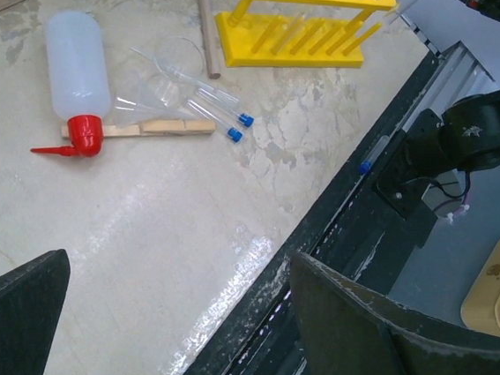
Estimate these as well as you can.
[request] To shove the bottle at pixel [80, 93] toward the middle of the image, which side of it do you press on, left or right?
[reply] left
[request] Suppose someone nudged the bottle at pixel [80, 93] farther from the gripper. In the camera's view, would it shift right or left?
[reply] left
